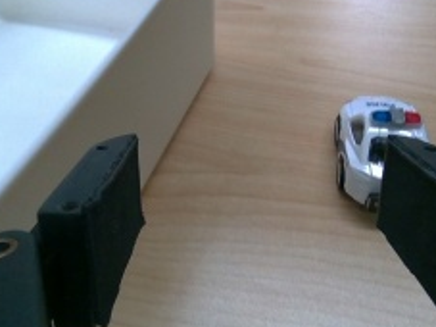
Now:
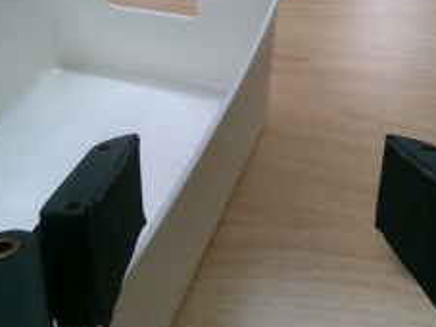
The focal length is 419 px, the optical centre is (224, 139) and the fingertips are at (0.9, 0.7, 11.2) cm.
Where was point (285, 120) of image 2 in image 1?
[233, 67]
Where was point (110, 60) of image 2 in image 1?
[51, 9]
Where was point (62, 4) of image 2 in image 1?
out of view
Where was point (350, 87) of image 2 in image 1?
[304, 34]
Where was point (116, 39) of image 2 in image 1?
out of view
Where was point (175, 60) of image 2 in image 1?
[119, 7]
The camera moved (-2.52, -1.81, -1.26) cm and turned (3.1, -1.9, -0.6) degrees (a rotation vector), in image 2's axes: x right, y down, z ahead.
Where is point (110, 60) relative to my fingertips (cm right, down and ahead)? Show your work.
In image 1: (51, 9)
Lens distortion: small
With the camera's turn undone = (51, 9) rotated by (-3.1, 1.9, 0.6) degrees = (71, 33)
Shift in x = 71 - 110 = -39 px
Pixels from centre = 71 - 224 = -153 px
Depth = (focal length · move right - pixels from centre · move ahead) / shift = (419 · (-2.52) - (-153) · (-1.26)) / (-39) = (-1055.88 - 192.78) / (-39) = -1248.66 / (-39) = 32.0 cm
Right of the camera = (x - centre x) · depth / focal length = (110 - 224) · 32.0 / 419 = -8.7 cm
Down from the camera = (y - centre y) · depth / focal length = (60 - 139) · 32.0 / 419 = -6.0 cm
From the fingertips = (right, down, depth) - fingertips = (-8.7, -6.0, 32.0) - (0.9, 0.7, 11.2) = (-9.6, -6.7, 20.8) cm
Is that point where the fingertips would close? no
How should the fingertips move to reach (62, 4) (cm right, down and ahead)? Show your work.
In image 1: out of view, so can't triangulate
Depth ≈ 31.0 cm
Right of the camera = (x - centre x) · depth / focal length = (62 - 224) · 31.0 / 419 = -12.0 cm
Down from the camera = (y - centre y) · depth / focal length = (4 - 139) · 31.0 / 419 = -10.0 cm
From the fingertips = (right, down, depth) - fingertips = (-12.0, -10.0, 31.0) - (0.9, 0.7, 11.2) = (-12.9, -10.7, 19.8) cm
Is that point where the fingertips would close? no
